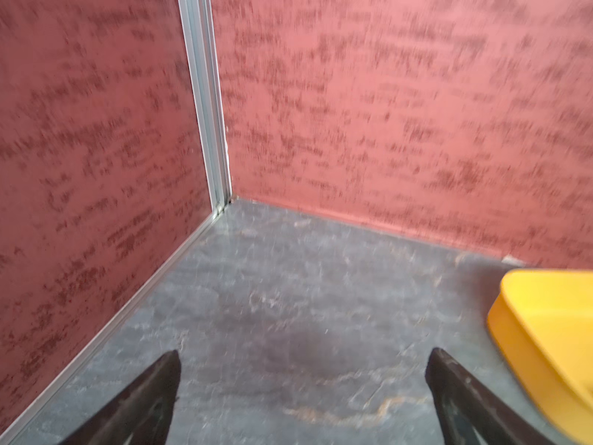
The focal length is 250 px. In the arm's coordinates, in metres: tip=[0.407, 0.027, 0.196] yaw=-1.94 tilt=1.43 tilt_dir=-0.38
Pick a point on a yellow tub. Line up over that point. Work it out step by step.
Yellow tub: at (576, 323)
Spot straight below the gripper: below the picture
Offset right in the picture ~ 0.381 m
Offset up in the picture ~ 0.145 m
Picture right, in the arm's axes = (cos(yaw), sin(yaw)) = (cos(-1.94), sin(-1.94)) = (-0.361, -0.933)
Picture up, in the arm's axes = (-sin(yaw), cos(yaw)) = (0.933, -0.361)
Move = offset right * picture right + offset up * picture up = 0.381 * (-0.361, -0.933) + 0.145 * (0.933, -0.361) = (-0.002, -0.408) m
New position = tip + move = (0.407, 0.027) + (-0.002, -0.408) = (0.405, -0.381) m
Length of the move = sqrt((-0.002)**2 + (-0.408)**2) = 0.408 m
Already lined up (within 0.02 m)? 0.408 >= 0.02, so no
